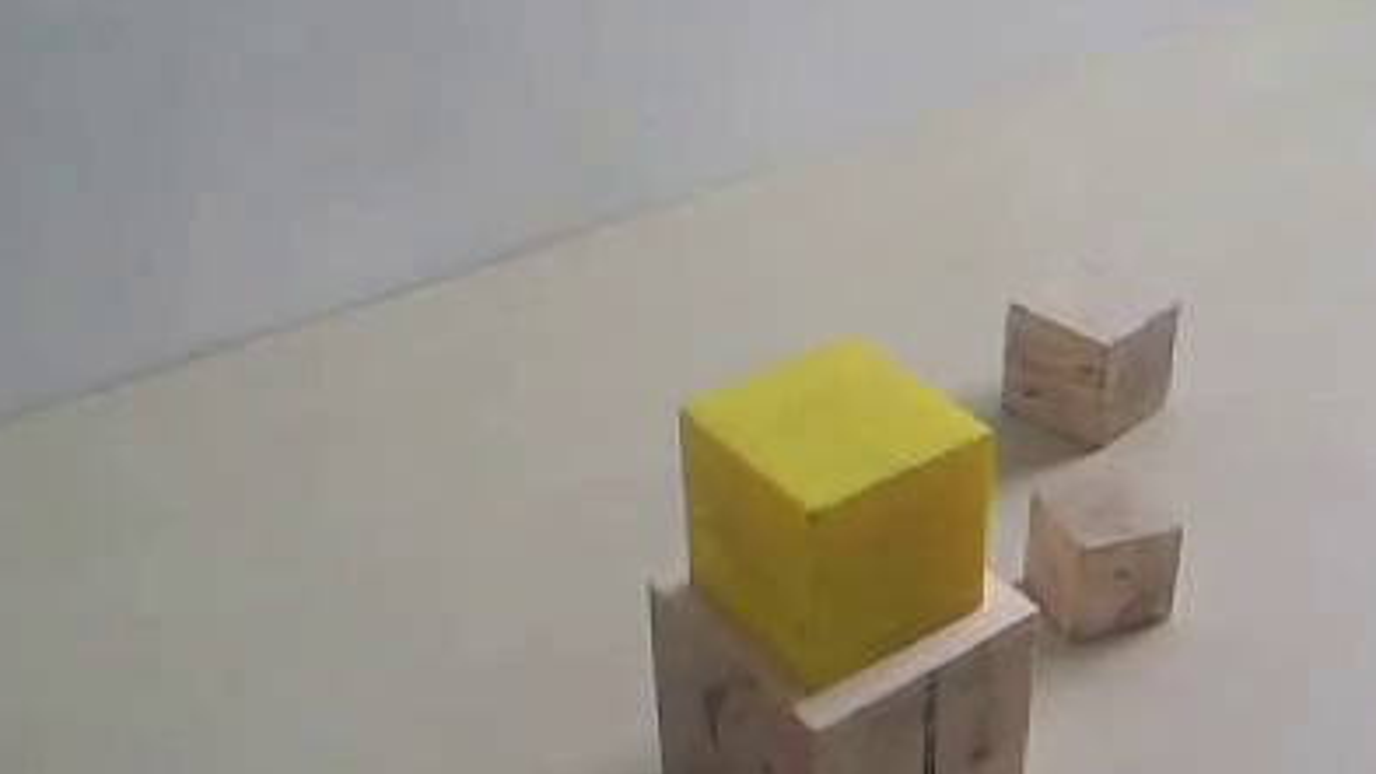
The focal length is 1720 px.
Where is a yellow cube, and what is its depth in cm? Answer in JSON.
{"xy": [835, 471], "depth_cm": 43.0}
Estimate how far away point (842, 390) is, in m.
0.46
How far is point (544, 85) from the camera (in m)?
0.78
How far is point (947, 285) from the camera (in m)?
0.79
